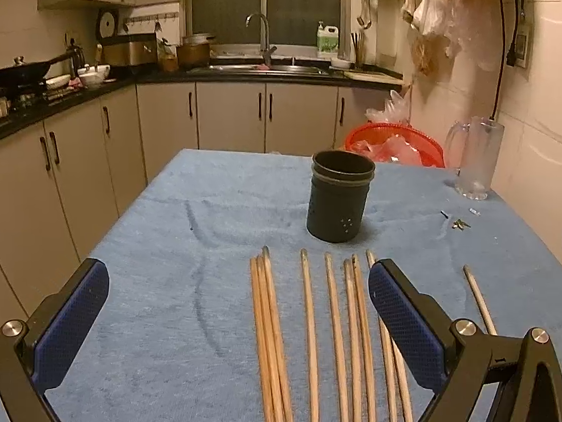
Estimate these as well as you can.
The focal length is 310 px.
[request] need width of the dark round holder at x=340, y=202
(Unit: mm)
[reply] The physical width of the dark round holder at x=340, y=202 comes out to 75 mm.
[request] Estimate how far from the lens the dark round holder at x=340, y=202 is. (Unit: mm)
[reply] The dark round holder at x=340, y=202 appears at a camera distance of 361 mm.
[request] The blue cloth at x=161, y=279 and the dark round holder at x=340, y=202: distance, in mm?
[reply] The Euclidean distance from the blue cloth at x=161, y=279 to the dark round holder at x=340, y=202 measures 229 mm.
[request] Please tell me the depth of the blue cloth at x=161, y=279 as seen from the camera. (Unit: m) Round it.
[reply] The blue cloth at x=161, y=279 has a depth from the camera of 0.32 m.
